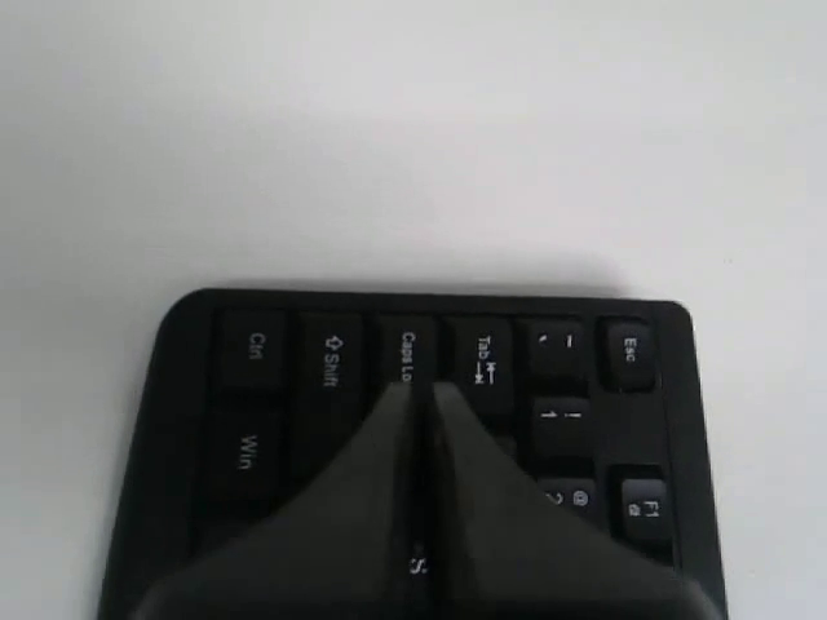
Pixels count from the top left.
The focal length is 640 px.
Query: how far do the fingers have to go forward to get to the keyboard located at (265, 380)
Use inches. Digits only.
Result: 1.4
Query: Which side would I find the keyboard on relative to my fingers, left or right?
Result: left
